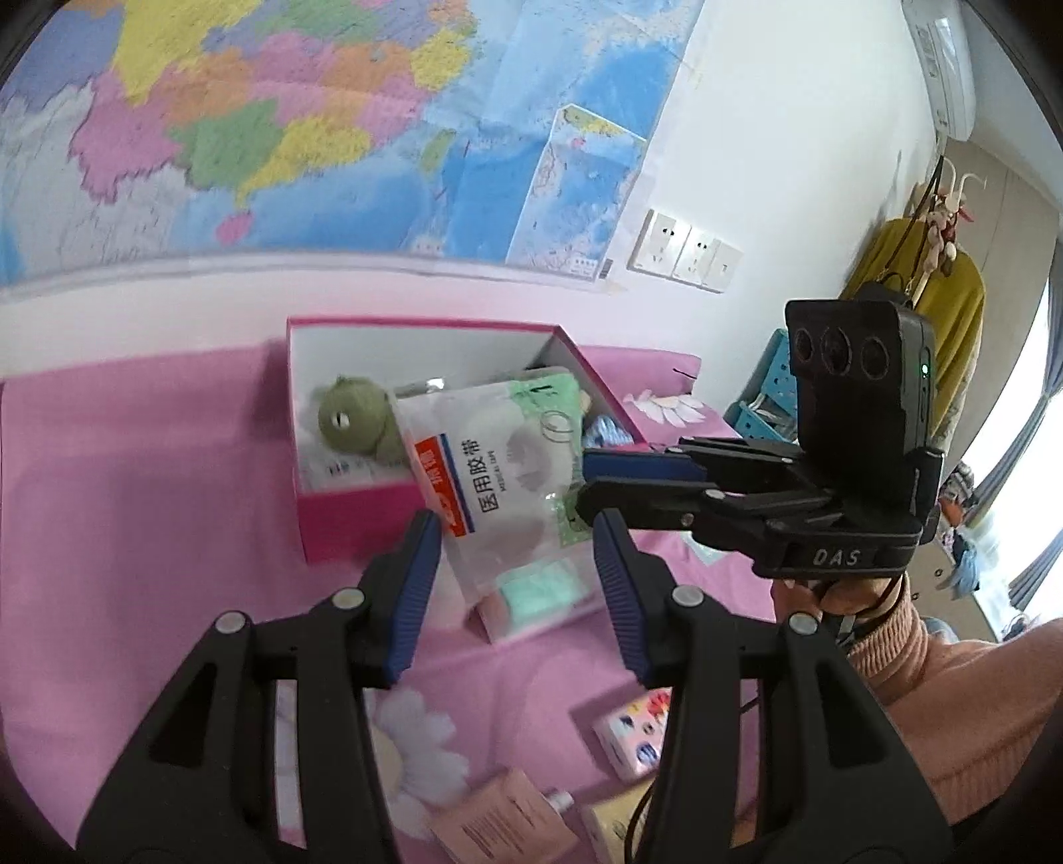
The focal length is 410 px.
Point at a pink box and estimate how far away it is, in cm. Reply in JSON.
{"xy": [356, 508], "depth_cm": 23.0}
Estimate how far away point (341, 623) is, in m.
0.065
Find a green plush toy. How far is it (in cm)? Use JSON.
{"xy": [356, 421], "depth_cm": 30.9}
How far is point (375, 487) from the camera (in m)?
0.224
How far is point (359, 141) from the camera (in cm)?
26.4
